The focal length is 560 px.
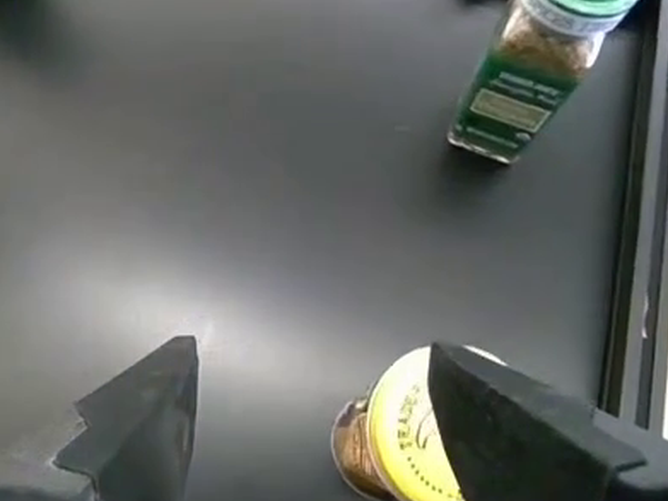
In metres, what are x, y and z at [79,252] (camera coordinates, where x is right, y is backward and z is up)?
(-0.135, -0.282, -0.001)

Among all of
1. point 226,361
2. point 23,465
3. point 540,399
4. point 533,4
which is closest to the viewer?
point 23,465

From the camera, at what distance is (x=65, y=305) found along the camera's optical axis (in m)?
0.27

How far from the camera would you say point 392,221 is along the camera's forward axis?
0.31 meters

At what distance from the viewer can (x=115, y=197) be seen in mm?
296

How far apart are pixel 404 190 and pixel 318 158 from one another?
0.168 ft

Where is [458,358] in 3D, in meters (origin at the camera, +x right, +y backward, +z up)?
(0.021, -0.098, -0.019)

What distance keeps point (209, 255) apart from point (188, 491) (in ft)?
0.38

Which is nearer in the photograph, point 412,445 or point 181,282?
point 412,445

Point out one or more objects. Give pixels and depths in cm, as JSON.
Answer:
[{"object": "yellow-lidded jar", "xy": [409, 443], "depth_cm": 15.6}]

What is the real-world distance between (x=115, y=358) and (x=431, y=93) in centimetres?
23.6

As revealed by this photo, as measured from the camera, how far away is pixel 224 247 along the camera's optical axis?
0.958 feet

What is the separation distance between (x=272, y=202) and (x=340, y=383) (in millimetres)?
104

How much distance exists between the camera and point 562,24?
0.23 metres

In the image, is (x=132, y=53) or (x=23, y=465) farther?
(x=132, y=53)

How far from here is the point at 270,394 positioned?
26.6 centimetres

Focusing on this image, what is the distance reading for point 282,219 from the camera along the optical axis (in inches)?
11.89

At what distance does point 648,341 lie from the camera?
0.29m
